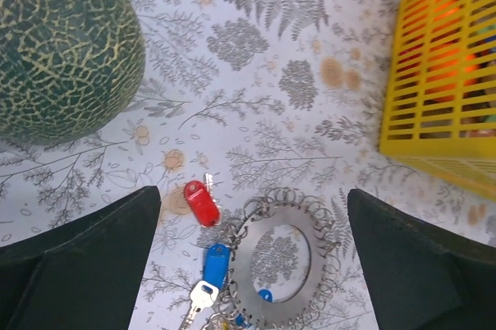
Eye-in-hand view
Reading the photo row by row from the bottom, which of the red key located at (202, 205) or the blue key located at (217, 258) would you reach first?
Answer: the blue key
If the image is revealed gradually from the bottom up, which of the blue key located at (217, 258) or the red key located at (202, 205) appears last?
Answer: the red key
